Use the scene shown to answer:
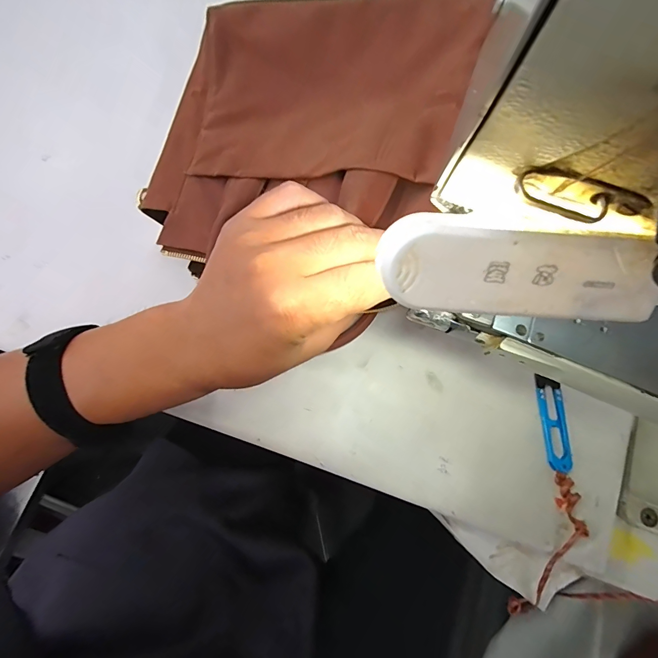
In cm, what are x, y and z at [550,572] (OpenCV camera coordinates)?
(19.0, 20.9, 33.2)

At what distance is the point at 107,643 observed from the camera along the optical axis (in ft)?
1.11

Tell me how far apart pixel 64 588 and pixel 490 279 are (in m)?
0.49

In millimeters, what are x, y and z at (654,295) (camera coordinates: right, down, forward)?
(89, -9, 106)

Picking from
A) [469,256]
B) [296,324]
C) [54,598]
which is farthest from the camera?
[54,598]

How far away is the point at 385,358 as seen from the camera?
0.35m

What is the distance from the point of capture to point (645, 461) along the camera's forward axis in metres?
0.33

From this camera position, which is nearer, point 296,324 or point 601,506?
point 296,324

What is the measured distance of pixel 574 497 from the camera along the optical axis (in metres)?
0.32

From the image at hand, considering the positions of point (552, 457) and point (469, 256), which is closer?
point (469, 256)

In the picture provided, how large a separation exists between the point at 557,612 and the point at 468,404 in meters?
0.48

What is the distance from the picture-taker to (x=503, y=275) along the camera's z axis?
0.10 m

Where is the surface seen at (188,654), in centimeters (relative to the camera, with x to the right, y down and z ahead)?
(-12.7, 29.6, 35.1)

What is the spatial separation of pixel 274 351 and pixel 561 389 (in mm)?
286

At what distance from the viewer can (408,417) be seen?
0.34 metres

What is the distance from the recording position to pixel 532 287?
102 millimetres

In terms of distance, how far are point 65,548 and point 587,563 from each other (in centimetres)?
49.3

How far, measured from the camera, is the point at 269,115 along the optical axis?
1.014 feet

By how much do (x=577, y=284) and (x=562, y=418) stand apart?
0.29 m

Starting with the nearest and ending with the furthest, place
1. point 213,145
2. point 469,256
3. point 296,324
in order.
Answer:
point 469,256 → point 296,324 → point 213,145

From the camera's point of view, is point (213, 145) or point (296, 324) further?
point (213, 145)

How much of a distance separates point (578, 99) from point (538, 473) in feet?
1.10

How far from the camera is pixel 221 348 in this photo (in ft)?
0.63
